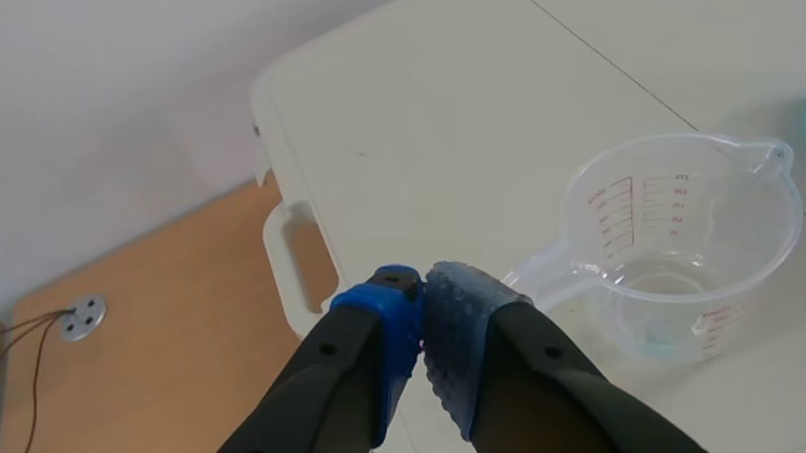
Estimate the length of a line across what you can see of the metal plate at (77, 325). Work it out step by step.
Physical size ≈ 7.3 cm
Edges: (64, 339), (102, 296)
Apparent size = √((102 − 64)² + (339 − 296)²) = 57 px
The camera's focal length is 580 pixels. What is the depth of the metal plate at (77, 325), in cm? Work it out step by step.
Depth = focal length × physical size / apparent size = 580 × 7.3 / 57 = 74.3 cm
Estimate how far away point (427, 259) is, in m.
0.382
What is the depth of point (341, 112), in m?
0.503
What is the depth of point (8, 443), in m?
0.686
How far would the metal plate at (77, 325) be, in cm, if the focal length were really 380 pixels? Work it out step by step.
Depth = focal length × physical size / apparent size = 380 × 7.3 / 57 = 48.7 cm
